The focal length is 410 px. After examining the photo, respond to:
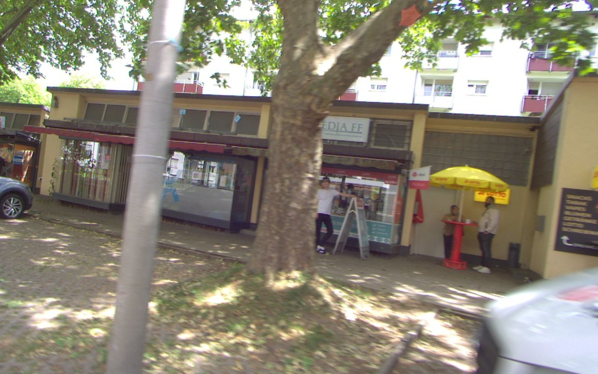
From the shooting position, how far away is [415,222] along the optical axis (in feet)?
38.0

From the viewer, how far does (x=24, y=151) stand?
17660 millimetres

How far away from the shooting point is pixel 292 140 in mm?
5219

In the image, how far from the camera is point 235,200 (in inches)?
469

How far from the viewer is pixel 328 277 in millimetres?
7172

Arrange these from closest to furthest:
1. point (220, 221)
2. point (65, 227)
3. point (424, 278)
point (424, 278) < point (65, 227) < point (220, 221)

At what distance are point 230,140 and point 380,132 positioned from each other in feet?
14.0

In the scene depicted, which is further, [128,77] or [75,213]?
[75,213]

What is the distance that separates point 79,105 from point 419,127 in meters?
12.2

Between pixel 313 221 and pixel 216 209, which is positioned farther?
pixel 216 209

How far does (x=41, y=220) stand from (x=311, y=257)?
8954 millimetres

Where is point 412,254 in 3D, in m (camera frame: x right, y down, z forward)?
(3.23, 1.87, 11.86)

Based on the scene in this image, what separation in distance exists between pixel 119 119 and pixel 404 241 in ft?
35.2

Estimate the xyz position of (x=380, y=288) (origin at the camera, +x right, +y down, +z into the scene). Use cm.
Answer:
(134, 162, 678)

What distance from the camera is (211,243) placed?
9608mm

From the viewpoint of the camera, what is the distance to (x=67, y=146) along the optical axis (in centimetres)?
1441

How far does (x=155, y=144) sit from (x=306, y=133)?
8.50ft

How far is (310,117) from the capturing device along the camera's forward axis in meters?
5.12

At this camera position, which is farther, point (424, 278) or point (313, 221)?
point (424, 278)

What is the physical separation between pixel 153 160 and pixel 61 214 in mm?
10937

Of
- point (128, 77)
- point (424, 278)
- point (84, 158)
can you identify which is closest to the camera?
point (128, 77)

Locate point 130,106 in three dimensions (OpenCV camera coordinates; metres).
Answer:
(-6.14, -2.83, 14.60)

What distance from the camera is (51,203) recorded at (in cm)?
1498
